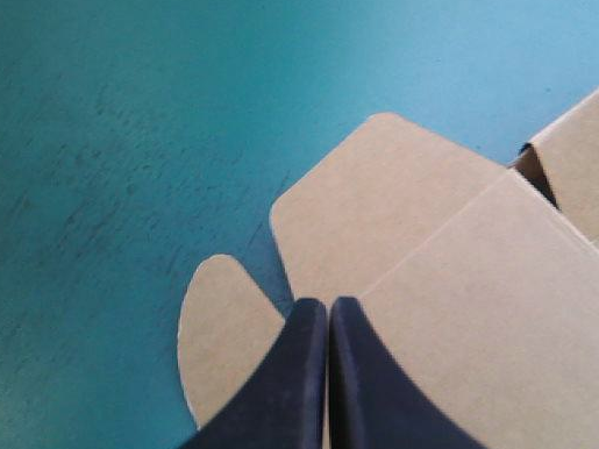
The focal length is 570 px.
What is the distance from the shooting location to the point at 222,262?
462 mm

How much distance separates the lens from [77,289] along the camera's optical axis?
46.6 centimetres

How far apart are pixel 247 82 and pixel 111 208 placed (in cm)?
16.7

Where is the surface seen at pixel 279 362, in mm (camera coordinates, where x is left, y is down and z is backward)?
(3, 22, -93)

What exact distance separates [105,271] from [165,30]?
0.25 metres

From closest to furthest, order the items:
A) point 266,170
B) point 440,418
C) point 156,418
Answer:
point 440,418 → point 156,418 → point 266,170

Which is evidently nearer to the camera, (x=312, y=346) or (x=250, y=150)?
(x=312, y=346)

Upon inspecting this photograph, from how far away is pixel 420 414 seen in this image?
0.258ft

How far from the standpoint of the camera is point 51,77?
0.55 meters

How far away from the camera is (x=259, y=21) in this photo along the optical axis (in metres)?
0.56

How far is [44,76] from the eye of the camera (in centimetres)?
55.1

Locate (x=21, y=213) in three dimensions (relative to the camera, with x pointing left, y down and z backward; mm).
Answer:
(233, -10, -496)

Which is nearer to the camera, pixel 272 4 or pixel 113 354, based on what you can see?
pixel 113 354

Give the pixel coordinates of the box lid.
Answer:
[496,284]

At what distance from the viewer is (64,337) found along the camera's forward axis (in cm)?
45.2

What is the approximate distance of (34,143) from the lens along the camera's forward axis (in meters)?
0.52

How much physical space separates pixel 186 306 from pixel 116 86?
0.747ft

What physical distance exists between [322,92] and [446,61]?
0.12 m
